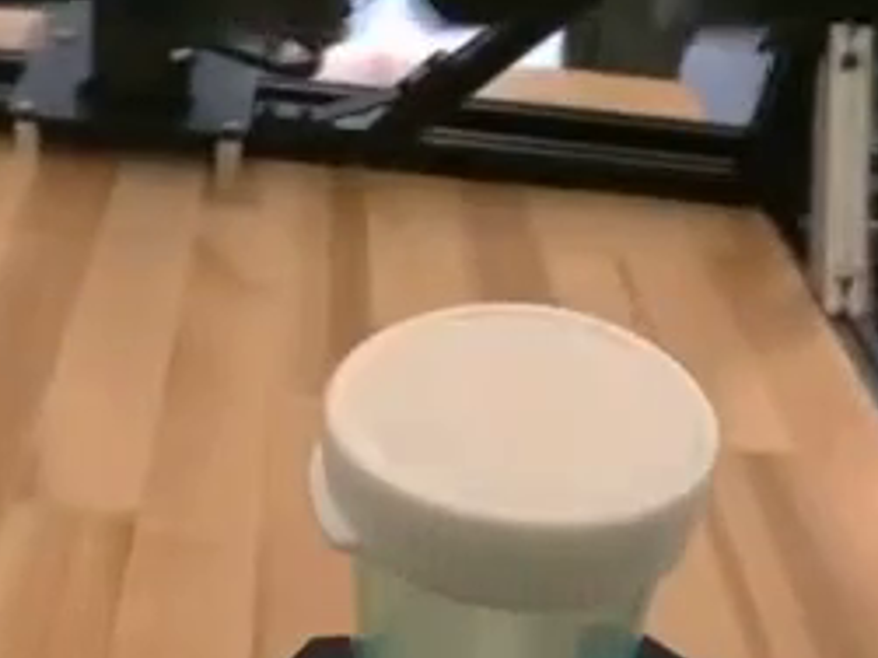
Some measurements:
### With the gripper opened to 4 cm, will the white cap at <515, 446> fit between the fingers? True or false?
true

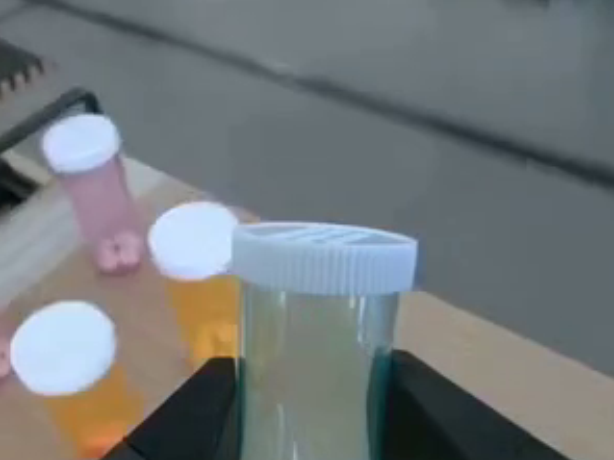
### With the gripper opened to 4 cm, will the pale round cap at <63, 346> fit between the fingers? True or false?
true

